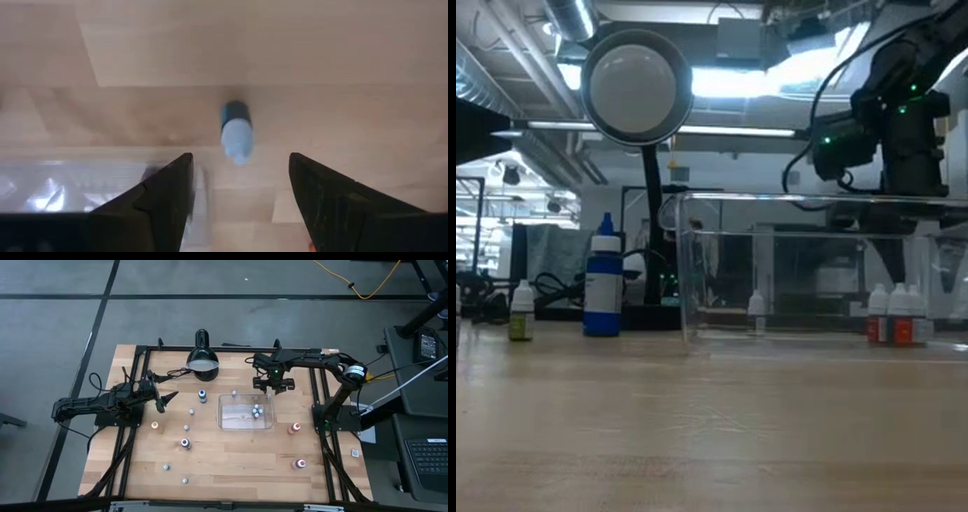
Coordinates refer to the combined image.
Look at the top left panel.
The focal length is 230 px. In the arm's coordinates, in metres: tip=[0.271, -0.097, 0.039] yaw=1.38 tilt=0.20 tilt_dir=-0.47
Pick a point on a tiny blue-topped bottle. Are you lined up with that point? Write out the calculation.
Tiny blue-topped bottle: pixel (235, 132)
Going straight down, the gripper lands at: (245, 143)
Error right in the picture ≈ -0.006 m
Error up in the picture ≈ 0.004 m
Picture right, in the arm's axes = (cos(yaw), sin(yaw)) = (cos(1.38), sin(1.38)) = (0.190, 0.982)
Picture up, in the arm's axes = (-sin(yaw), cos(yaw)) = (-0.982, 0.190)
Move = error right × picture right + error up × picture up = -0.006 × (0.190, 0.982) + 0.004 × (-0.982, 0.190) = (-0.005, -0.005) m
Target = tip + move = (0.271, -0.097) + (-0.005, -0.005) = (0.266, -0.102) m
Distance to move = √((-0.005)² + (-0.005)²) = 0.007 m
Lined up (within 0.02 m)? 0.007 < 0.02, so yes
